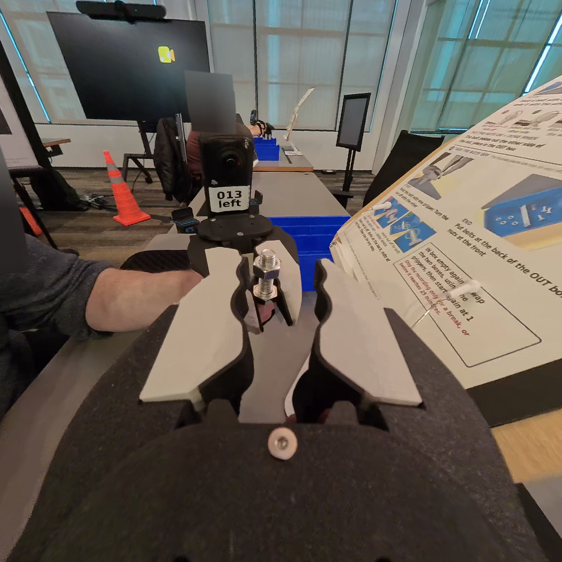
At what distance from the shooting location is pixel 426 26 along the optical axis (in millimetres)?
3663

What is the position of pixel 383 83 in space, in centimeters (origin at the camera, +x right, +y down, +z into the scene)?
(181.6, -351.0, 419.8)

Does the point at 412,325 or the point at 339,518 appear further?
the point at 412,325

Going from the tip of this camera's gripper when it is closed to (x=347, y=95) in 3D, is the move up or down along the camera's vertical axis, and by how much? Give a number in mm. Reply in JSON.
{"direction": "up", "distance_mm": 1253}

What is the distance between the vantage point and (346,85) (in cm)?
420.6

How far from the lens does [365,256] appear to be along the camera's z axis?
28.9 cm

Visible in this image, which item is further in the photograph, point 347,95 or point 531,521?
point 347,95

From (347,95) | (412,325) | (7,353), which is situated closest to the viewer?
(412,325)

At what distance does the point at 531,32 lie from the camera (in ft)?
12.237

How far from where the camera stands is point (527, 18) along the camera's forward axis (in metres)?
3.635

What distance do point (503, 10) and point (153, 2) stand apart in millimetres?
5185

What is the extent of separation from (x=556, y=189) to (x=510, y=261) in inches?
2.72

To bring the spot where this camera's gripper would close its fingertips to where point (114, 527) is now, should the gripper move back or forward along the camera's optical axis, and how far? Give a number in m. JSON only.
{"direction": "back", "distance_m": 0.104}

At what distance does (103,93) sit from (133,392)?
170.88 inches

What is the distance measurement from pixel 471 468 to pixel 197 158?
2348mm

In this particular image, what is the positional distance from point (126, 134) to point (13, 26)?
1713 mm

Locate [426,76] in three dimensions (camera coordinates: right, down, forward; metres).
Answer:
(2.469, -3.481, 4.015)

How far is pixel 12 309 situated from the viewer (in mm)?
311

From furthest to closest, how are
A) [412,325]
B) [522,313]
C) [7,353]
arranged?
[7,353] → [412,325] → [522,313]

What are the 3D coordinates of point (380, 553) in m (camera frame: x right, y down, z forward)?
(0.015, 0.043, 0.037)

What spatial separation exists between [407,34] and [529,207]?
5.567 m

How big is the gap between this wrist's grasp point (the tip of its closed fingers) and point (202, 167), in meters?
0.131

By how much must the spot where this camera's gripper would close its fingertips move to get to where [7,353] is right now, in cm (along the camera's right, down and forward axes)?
(-38.4, 11.3, 18.8)

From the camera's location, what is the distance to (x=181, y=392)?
0.062 metres

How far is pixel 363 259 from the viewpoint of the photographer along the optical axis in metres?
0.289

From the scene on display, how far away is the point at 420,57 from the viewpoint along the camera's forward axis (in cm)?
386.9

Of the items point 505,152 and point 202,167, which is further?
point 505,152
